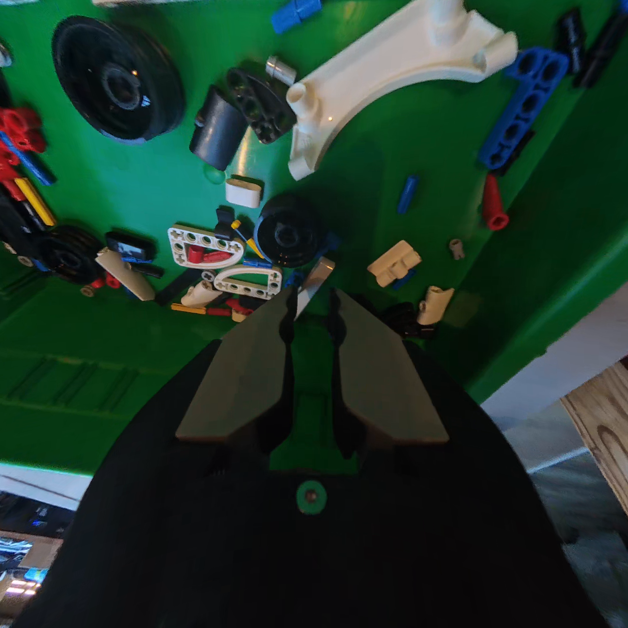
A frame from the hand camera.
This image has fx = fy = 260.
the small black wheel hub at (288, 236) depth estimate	0.122 meters
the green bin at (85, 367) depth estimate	0.148 meters
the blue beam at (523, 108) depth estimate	0.091 meters
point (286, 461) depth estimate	0.129 meters
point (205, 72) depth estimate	0.094 meters
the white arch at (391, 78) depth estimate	0.086 meters
